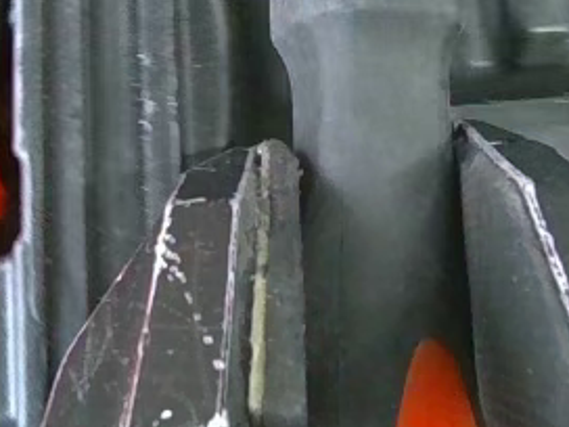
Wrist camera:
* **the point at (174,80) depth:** 9.9 centimeters
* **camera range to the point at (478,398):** 8.3 centimeters
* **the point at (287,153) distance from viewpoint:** 8.7 centimeters
